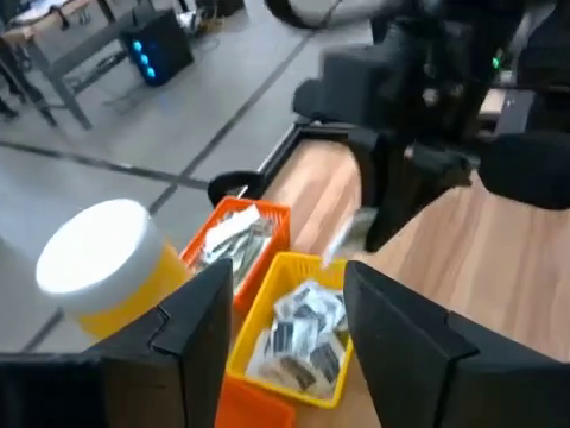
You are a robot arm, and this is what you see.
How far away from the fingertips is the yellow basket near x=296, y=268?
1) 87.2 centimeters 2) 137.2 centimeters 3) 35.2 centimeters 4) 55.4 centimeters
3) 35.2 centimeters
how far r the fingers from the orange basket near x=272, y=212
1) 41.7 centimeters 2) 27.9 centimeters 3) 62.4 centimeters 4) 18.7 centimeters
1) 41.7 centimeters
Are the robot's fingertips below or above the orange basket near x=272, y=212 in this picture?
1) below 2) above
1) below
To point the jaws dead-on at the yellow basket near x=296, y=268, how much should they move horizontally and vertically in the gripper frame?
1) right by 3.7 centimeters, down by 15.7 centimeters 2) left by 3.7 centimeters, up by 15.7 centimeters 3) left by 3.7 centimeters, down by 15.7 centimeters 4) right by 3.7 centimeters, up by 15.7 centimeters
1) right by 3.7 centimeters, down by 15.7 centimeters
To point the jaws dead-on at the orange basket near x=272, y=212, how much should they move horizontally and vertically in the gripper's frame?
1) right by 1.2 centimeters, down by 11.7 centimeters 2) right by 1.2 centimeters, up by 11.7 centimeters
1) right by 1.2 centimeters, down by 11.7 centimeters
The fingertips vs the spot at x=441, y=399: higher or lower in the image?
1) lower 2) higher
2) higher
